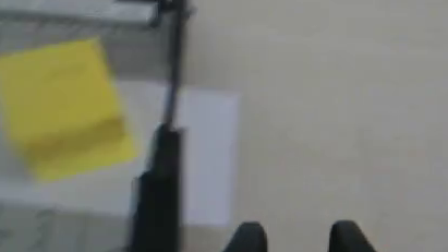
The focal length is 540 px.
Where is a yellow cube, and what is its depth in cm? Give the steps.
Location: (61, 117)
Opposite edges: (46, 47), (78, 173)
Size in pixels = sqrt((78 - 46)^2 + (173 - 47)^2) = 130 px
Actual size ≈ 7.8 cm
Depth = focal length * actual size / size in pixels = 540 * 7.8 / 130 = 32.4 cm
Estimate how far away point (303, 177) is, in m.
0.408
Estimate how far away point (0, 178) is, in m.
0.339
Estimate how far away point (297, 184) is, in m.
0.404
